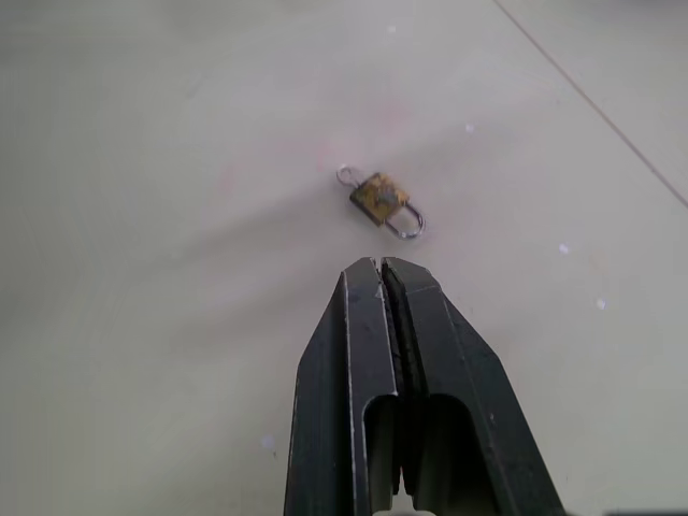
Q: Estimate the extra distance from the camera to the surface at (204,253) compared with the surface at (376,327). (Unit: mm) A rough figure will do.
A: 134 mm
Q: Guess how far the surface at (543,44) is from the lens. (Unit: mm) A rough figure will do.
A: 307 mm
Q: In terms of depth, which comes first from the camera: the surface at (172,254) or the surface at (619,146)?
A: The surface at (172,254)
Q: Calculate the distance from the surface at (543,44) to the surface at (428,166). (Unit: mm) A rough figure will do.
A: 157 mm
Q: What's the distance from my viewpoint to the surface at (549,51) (mm)? A rough figure will do.
A: 304 mm
Q: What is the distance between the surface at (172,254) and the surface at (619,146), measured point to point (mm)? A rough figure will do.
A: 280 mm
